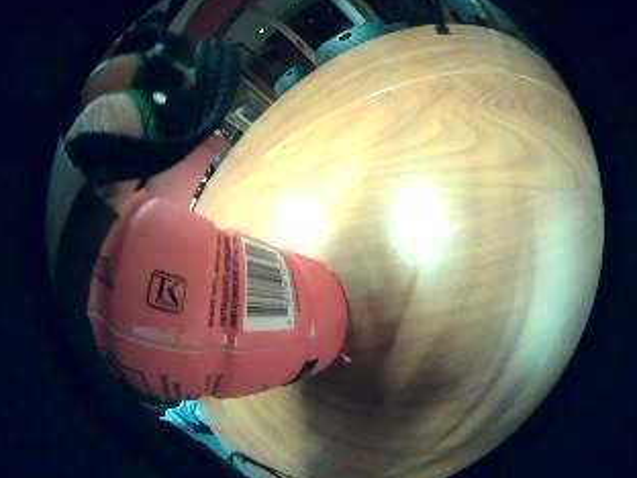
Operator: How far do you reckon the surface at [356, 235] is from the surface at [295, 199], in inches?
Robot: Approximately 2.8 in.
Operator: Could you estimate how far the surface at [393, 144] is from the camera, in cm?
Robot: Close to 8.0 cm.
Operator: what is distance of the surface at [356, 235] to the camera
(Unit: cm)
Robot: About 7.9 cm from the camera.
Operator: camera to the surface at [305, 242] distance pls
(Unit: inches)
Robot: About 4.1 in.
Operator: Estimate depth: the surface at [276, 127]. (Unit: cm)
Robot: 25.3 cm, roughly.
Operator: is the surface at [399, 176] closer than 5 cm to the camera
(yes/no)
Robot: no
